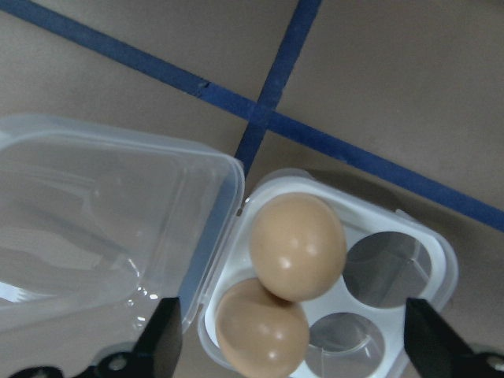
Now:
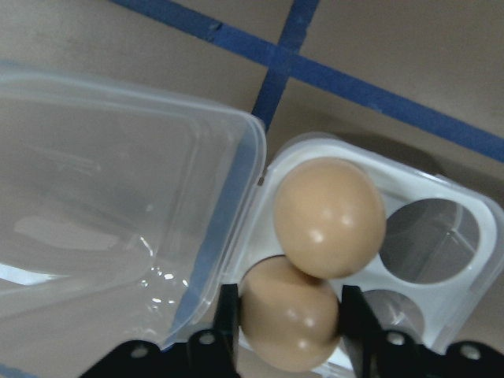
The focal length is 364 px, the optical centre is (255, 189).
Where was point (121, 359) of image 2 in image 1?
on the gripper
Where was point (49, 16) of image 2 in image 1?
[57, 69]
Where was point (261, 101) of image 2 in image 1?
[242, 149]
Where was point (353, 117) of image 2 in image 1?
[322, 166]
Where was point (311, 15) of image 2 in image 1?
[286, 79]
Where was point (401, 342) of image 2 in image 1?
on the gripper
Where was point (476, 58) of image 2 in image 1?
[426, 120]
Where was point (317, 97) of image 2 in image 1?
[291, 147]
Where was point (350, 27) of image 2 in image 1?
[319, 90]
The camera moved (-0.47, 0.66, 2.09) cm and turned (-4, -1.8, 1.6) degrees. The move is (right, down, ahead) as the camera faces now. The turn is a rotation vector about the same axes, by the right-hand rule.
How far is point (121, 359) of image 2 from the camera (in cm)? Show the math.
Match in image 1: it moves with the camera, so can't triangulate
Estimated depth ≈ 10.0 cm
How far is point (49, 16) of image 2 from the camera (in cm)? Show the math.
Match in image 1: (57, 69)
Lens distortion: small
With the camera's turn undone = (57, 69) rotated by (4, 1.8, -1.6) degrees = (63, 48)
Disparity in y = 48 - 16 = 32 px
Pixels from centre = 48 - 189 = -141 px
Depth = (focal length * move down - pixels from centre * move ahead) / disparity = (364 * 0.66 - (-141) * 2.09) / 32 = (240.24 - (-294.69)) / 32 = 534.93 / 32 = 16.7 cm
